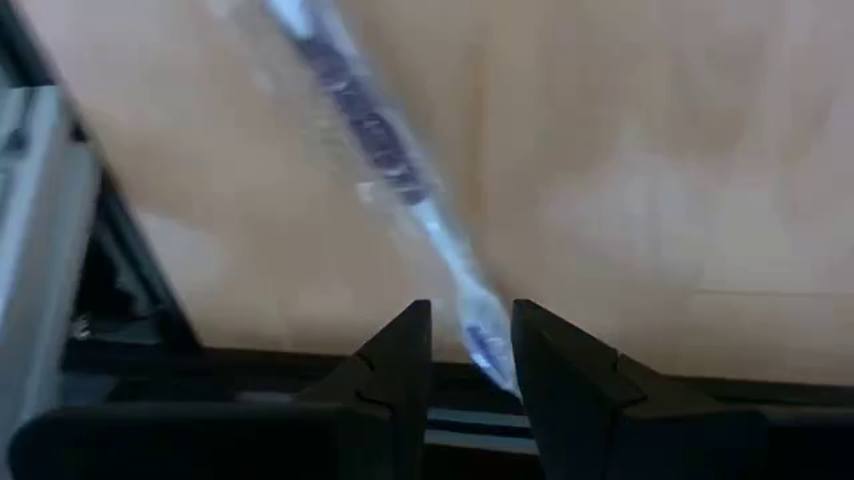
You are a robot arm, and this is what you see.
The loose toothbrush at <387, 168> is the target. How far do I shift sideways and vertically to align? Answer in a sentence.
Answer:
To point right at the loose toothbrush at <387, 168>, I need to shift 0.9 inches to the left and 1.3 inches up.
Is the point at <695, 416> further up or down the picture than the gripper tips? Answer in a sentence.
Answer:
In the picture, the point at <695, 416> appears further down.
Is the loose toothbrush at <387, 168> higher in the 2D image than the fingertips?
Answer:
Yes.
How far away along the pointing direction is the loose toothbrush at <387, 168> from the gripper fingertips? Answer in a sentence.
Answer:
In the pointing direction, the distance still to close between the jaws and the loose toothbrush at <387, 168> is 1.1 inches.
